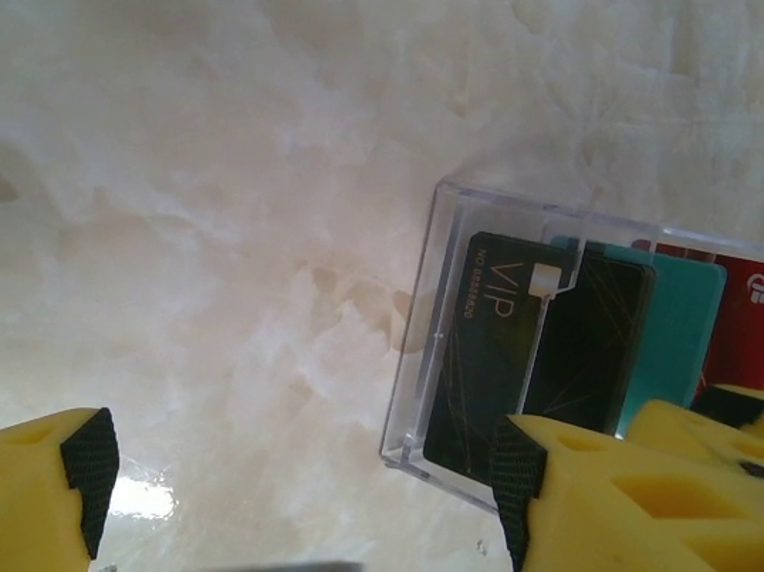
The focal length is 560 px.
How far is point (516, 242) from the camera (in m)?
0.190
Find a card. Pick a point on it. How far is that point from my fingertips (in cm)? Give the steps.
Where the fingertips would meet: pixel (304, 439), depth ~ 9.4 cm
Card: pixel (510, 274), depth ~ 19.1 cm
Forward = object depth - fingertip depth = 19.1 - 9.4 = 9.7 cm
Right of the fingertips ~ 7.1 cm
Down from the fingertips ~ -2.1 cm
Distance = sqrt(forward**2 + right**2 + down**2) = sqrt(9.7**2 + 7.1**2 + (-2.1)**2) = 12.2 cm
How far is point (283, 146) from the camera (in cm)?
15.8
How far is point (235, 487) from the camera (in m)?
0.172
